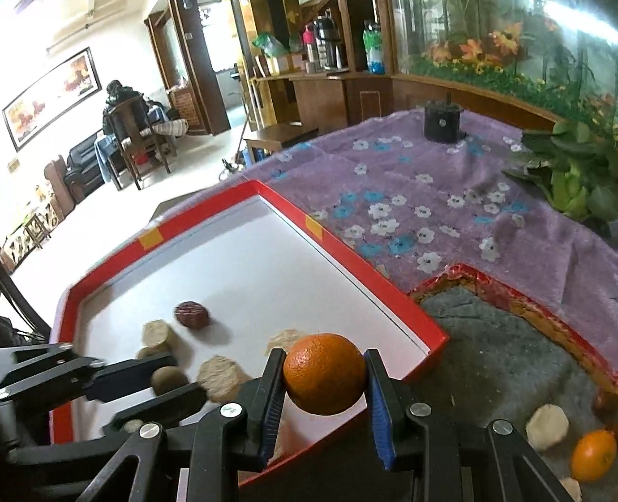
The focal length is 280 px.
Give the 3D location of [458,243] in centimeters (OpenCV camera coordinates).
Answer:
(12.9, -0.9, 21.5)

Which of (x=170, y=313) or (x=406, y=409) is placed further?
(x=170, y=313)

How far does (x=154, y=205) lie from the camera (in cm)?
215.7

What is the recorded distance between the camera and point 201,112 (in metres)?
3.221

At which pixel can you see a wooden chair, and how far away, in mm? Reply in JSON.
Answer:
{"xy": [137, 148], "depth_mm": 2387}

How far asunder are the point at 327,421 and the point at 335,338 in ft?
0.203

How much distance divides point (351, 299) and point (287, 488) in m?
0.127

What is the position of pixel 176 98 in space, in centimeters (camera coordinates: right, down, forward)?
(-207.0, -246.7, 352.2)

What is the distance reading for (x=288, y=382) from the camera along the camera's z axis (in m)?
0.092

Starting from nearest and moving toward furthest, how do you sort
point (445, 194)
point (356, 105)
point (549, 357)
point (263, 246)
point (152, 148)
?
point (549, 357) < point (263, 246) < point (445, 194) < point (356, 105) < point (152, 148)

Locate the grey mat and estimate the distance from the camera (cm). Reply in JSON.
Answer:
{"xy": [496, 364], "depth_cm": 13.1}

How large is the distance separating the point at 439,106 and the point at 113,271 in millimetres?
498

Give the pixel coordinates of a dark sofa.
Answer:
(78, 161)

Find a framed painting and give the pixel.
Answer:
[52, 95]

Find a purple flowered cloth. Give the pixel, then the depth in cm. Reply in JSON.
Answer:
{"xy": [429, 203], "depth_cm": 26.6}

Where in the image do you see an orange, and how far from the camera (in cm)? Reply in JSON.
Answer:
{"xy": [324, 374], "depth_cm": 8.8}

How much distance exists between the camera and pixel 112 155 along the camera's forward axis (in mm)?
2642

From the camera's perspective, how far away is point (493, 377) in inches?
4.94

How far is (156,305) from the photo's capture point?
0.702 feet

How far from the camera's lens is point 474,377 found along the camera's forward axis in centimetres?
12.9

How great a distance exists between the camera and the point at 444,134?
373 mm

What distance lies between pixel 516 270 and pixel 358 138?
1.010 ft

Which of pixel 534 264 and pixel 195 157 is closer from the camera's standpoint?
pixel 534 264
